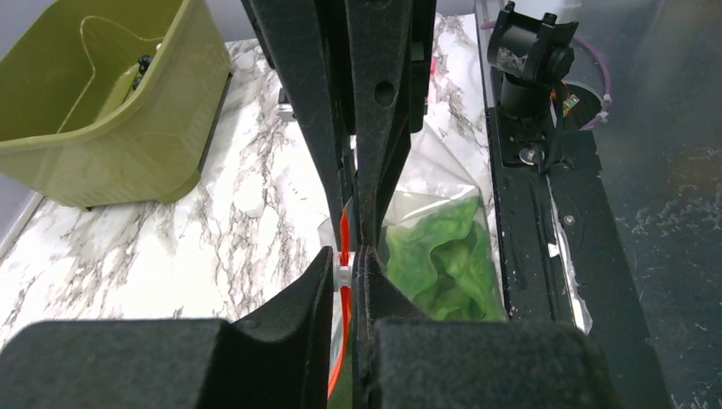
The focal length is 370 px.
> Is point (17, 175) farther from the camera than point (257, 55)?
No
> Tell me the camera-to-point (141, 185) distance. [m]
Approximately 0.491 m
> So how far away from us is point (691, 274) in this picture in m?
Approximately 0.364 m
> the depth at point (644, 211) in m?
Approximately 0.407 m
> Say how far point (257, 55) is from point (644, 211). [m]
Approximately 0.676 m
